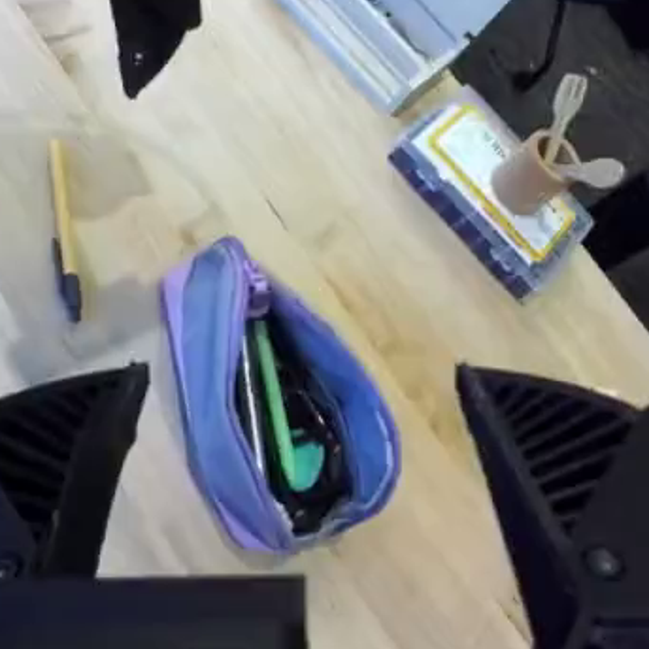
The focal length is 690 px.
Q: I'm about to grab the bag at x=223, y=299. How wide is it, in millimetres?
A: 122 millimetres
